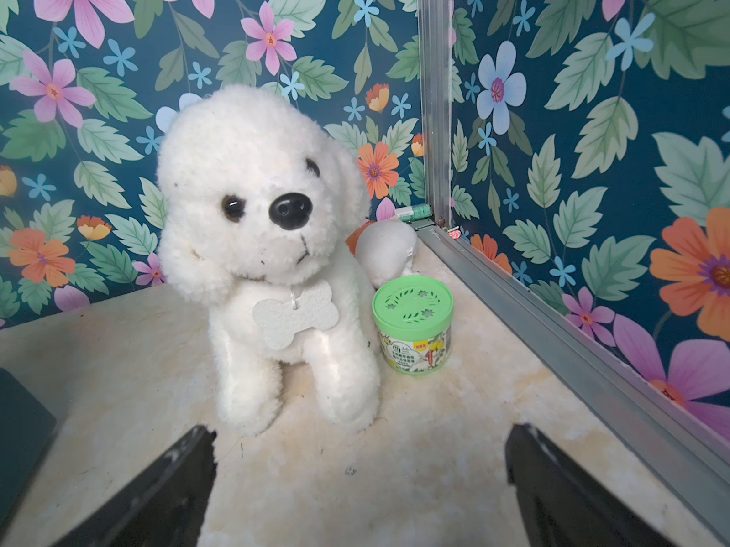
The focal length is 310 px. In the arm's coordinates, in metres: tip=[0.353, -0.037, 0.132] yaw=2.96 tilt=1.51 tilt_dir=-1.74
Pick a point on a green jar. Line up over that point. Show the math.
Green jar: pixel (412, 321)
Going straight down, the gripper lands: below the image
Offset right in the image ≈ 0.034 m
Offset up in the image ≈ 0.130 m
Image right, in the arm's axes = (cos(yaw), sin(yaw)) = (cos(2.96), sin(2.96)) = (-0.984, 0.181)
Image up, in the arm's axes = (-sin(yaw), cos(yaw)) = (-0.181, -0.984)
Move = offset right × image right + offset up × image up = 0.034 × (-0.984, 0.181) + 0.130 × (-0.181, -0.984) = (-0.057, -0.122) m
Target = tip + move = (0.353, -0.037) + (-0.057, -0.122) = (0.296, -0.159) m
Length of the move = √((-0.057)² + (-0.122)²) = 0.135 m
Already lined up (within 0.02 m)? 0.135 ≥ 0.02, so no
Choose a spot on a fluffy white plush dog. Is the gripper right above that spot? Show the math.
Fluffy white plush dog: pixel (271, 246)
Going straight down, the gripper lands: below the image
Offset right in the image ≈ -0.039 m
Offset up in the image ≈ 0.086 m
Image right, in the arm's axes = (cos(yaw), sin(yaw)) = (cos(2.96), sin(2.96)) = (-0.984, 0.181)
Image up, in the arm's axes = (-sin(yaw), cos(yaw)) = (-0.181, -0.984)
Move = offset right × image right + offset up × image up = -0.039 × (-0.984, 0.181) + 0.086 × (-0.181, -0.984) = (0.023, -0.092) m
Target = tip + move = (0.353, -0.037) + (0.023, -0.092) = (0.376, -0.129) m
Length of the move = √(0.023² + (-0.092)²) = 0.095 m
Lined up (within 0.02 m)? 0.095 ≥ 0.02, so no
